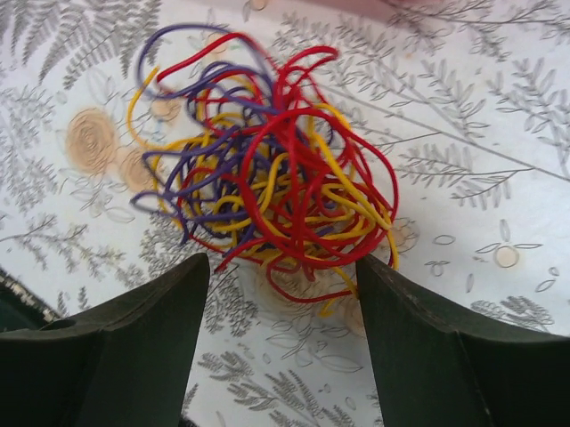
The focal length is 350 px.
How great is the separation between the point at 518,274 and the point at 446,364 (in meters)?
0.11

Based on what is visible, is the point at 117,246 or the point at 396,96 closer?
the point at 396,96

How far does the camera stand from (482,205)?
15.1cm

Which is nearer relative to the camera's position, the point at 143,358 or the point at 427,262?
the point at 143,358

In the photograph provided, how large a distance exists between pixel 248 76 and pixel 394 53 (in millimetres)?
68

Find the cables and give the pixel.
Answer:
(267, 169)

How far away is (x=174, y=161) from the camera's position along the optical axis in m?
0.20

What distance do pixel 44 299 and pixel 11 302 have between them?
44 mm

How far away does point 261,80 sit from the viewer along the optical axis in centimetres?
17.1

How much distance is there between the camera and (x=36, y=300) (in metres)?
0.24

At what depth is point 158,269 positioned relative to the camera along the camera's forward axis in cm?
20.3

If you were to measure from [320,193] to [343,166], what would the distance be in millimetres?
23

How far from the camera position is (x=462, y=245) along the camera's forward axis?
15.4cm

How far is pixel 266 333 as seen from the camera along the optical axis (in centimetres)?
18.5

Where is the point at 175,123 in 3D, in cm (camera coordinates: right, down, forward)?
(-6.1, -5.2, 19.3)

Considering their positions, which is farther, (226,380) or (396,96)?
(226,380)

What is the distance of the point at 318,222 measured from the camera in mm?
157

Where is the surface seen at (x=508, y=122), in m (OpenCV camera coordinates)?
(0.094, -0.040, 0.145)
